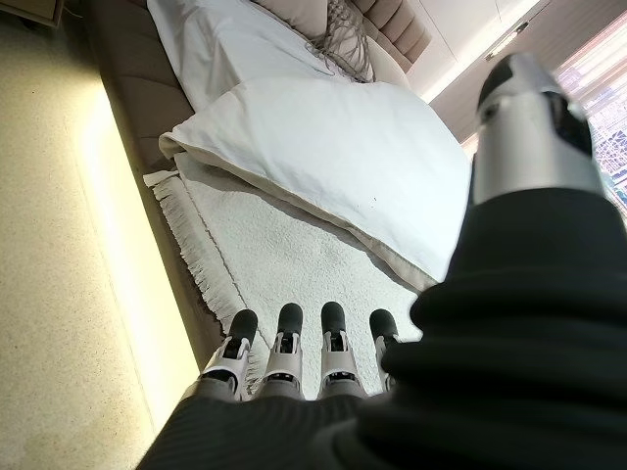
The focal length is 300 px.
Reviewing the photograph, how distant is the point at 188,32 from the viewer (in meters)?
0.827

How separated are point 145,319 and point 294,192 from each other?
419mm

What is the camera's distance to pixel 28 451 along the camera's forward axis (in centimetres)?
42.5

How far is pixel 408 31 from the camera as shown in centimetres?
187.9

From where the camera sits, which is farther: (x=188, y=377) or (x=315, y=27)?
(x=315, y=27)

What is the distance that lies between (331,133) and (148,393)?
61.8 centimetres

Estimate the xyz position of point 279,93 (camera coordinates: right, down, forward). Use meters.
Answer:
(-0.057, -0.289, 0.595)

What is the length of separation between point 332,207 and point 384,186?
0.463 feet

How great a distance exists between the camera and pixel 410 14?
1.779 metres

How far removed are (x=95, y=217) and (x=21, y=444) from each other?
1.398 ft

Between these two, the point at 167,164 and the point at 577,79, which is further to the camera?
the point at 577,79

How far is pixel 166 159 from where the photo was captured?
1.966 feet

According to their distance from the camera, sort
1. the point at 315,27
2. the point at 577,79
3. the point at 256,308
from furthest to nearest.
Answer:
the point at 577,79
the point at 315,27
the point at 256,308

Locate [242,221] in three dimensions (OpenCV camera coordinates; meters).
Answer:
(-0.117, -0.029, 0.530)

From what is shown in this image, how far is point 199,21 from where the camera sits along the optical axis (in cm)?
83.0

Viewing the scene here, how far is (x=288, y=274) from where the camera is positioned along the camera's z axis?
0.505 m

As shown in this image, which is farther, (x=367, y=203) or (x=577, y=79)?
(x=577, y=79)

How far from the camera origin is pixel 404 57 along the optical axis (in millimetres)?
2060

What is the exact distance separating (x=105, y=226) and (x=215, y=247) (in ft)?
1.091

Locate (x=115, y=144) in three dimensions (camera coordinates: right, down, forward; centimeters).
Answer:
(-50.7, -24.6, 78.2)

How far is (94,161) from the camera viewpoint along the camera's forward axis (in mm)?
727

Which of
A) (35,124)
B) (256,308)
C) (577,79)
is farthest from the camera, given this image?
(577,79)

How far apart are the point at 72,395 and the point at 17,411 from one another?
0.071 metres
